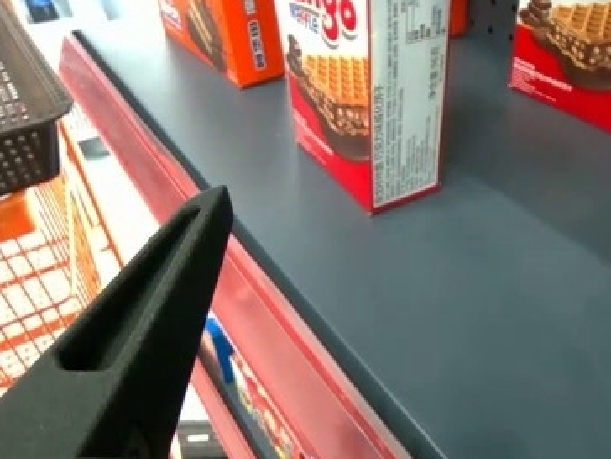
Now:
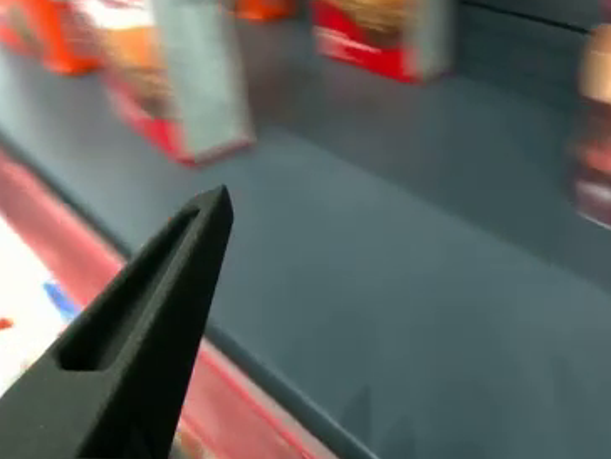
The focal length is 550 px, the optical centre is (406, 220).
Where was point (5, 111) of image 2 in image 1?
[180, 124]
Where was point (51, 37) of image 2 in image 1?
[236, 50]
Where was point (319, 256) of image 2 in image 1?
[540, 354]
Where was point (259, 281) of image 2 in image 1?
[471, 379]
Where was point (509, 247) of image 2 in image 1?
out of view
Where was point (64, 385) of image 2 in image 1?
on the gripper
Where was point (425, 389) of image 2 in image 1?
out of view
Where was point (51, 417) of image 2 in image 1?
on the gripper
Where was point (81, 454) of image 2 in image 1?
on the gripper
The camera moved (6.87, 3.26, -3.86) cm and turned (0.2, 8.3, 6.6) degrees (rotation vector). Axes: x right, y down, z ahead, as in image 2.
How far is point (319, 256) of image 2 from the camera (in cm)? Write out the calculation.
Same point in image 1: (540, 354)
Lens distortion: small
With the camera's turn undone = (540, 354) rotated by (-0.2, -8.3, -6.6) degrees = (472, 341)
Shift in x = 472 - 319 = 153 px
Pixels from centre = 472 - 406 = 66 px
Depth = (focal length × move right - pixels from centre × move ahead) / shift = (550 × 6.87 - 66 × (-3.86)) / 153 = (3778.5 - (-254.76)) / 153 = 4033.26 / 153 = 26.4 cm
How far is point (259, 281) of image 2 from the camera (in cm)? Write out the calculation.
Same point in image 1: (471, 379)
Lens distortion: small
With the camera's turn undone = (471, 379) rotated by (-0.2, -8.3, -6.6) degrees = (409, 376)
Shift in x = 409 - 259 = 150 px
Pixels from centre = 409 - 406 = 3 px
Depth = (focal length × move right - pixels from centre × move ahead) / shift = (550 × 6.87 - 3 × (-3.86)) / 150 = (3778.5 - (-11.58)) / 150 = 3790.08 / 150 = 25.3 cm
